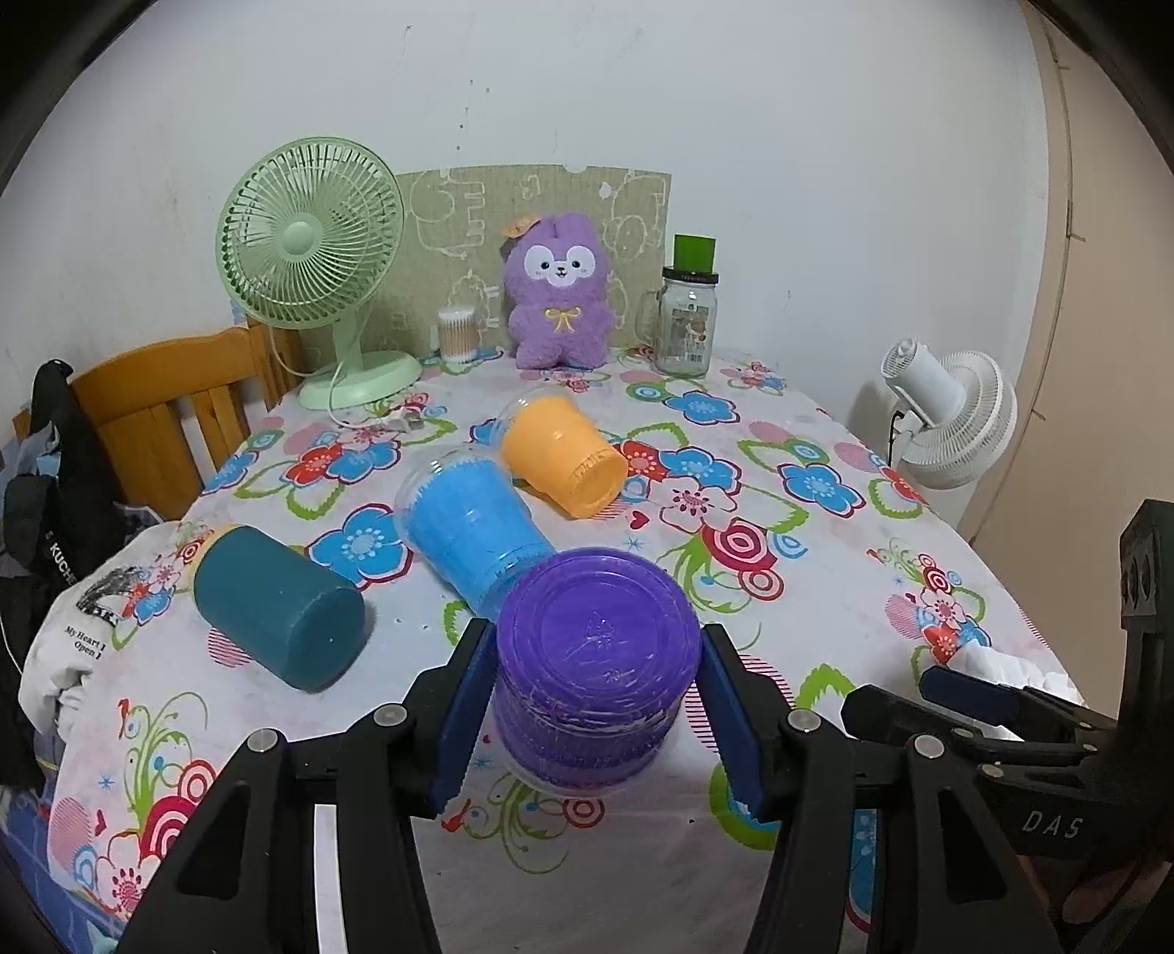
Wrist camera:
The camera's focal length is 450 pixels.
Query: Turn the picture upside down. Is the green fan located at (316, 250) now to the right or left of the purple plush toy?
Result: Right
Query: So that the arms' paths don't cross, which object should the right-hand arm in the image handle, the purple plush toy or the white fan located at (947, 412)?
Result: The white fan
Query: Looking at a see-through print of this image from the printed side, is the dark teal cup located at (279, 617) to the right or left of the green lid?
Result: Left
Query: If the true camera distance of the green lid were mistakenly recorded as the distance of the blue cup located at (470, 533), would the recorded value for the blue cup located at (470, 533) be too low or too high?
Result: Too high
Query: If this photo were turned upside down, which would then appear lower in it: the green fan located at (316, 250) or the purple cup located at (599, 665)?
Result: The green fan
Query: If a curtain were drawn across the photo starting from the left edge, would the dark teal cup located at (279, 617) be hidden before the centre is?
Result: Yes
